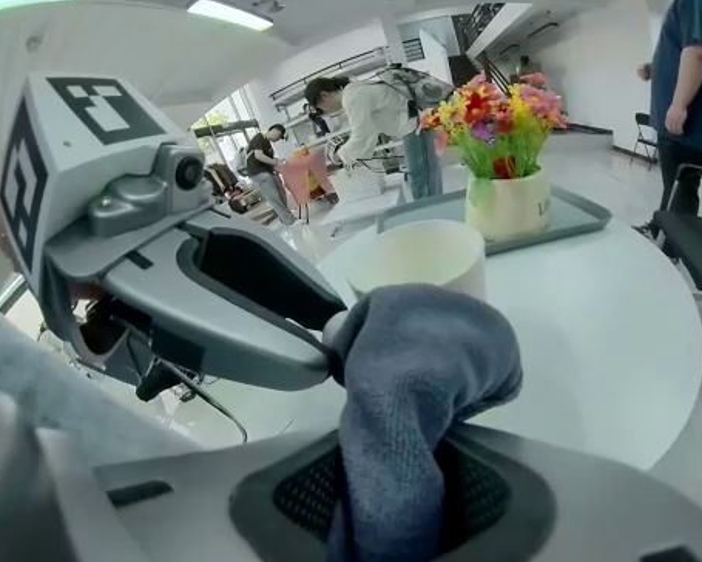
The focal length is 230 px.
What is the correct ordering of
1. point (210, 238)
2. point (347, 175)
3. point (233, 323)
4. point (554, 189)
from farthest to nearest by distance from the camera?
point (347, 175)
point (554, 189)
point (210, 238)
point (233, 323)

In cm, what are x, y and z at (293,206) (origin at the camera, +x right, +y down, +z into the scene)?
(-86.3, -111.6, 345.5)

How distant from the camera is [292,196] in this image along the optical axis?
3.137m

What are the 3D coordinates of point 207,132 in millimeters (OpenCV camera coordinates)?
(-3377, -3422, 4661)

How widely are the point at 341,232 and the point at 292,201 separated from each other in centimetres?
222.5

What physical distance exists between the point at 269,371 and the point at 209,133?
6.647 meters

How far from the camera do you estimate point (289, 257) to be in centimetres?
14.1

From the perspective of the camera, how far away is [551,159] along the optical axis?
2447mm

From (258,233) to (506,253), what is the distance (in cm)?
26.0

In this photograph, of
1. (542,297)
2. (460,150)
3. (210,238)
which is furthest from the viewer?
(460,150)

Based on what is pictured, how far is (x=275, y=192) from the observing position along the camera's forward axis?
3.179 metres

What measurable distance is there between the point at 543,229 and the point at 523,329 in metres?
0.165

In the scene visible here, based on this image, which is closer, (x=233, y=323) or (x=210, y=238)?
(x=233, y=323)

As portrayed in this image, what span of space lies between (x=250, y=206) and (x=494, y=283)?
5.234 meters

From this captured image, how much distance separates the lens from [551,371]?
0.389 feet

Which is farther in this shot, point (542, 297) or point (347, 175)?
point (347, 175)

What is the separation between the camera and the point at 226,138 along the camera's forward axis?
4982 millimetres

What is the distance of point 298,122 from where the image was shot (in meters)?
3.495

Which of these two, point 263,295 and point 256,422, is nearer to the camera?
point 263,295

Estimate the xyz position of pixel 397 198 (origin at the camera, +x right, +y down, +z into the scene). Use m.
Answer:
(0.272, -0.509, 1.374)

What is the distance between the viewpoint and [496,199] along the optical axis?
0.230 metres

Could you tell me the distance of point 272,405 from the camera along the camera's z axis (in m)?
0.195

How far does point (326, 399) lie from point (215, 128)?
6656 mm
